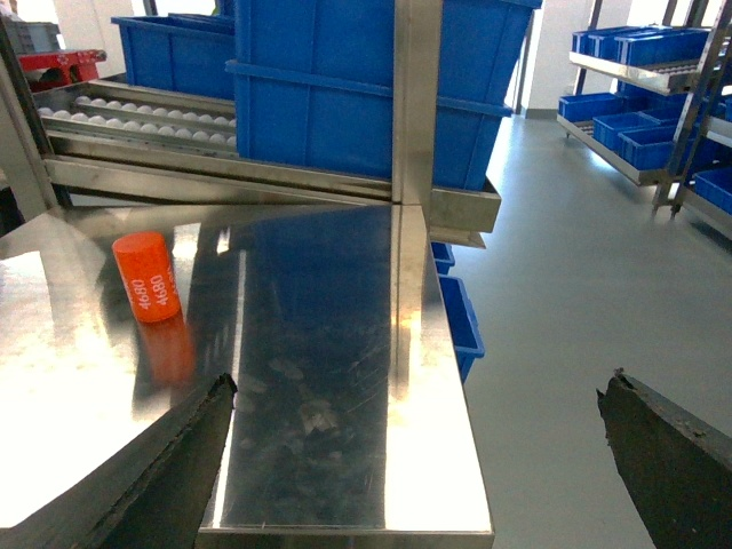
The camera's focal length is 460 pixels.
Question: What's the depth to the spot at pixel column 279, row 165 in cm? Say it as you would aloud.
Answer: seventy-nine centimetres

Question: The capacitor at column 146, row 277 is how far from the camera in cm? Say it as you would aloud.
Answer: forty-four centimetres

Question: depth of the spot at pixel column 324, row 518
Report lengths in cm. Say it as you would aloud.
Answer: twenty-nine centimetres

Question: in the picture how much farther away the spot at pixel column 175, row 277 is than the spot at pixel column 150, row 430
Report lengths in cm. Say it as you would aloud.
Answer: forty-seven centimetres

Question: Measure how far the capacitor at column 146, row 277 and the spot at pixel column 246, row 453 are from each other. Report lengths in cm. Say it as you would aloud.
Answer: twenty-one centimetres

Question: Say the depth of the spot at pixel column 694, row 509. Report lengths in cm. Say it as you would aloud.
Answer: seven centimetres

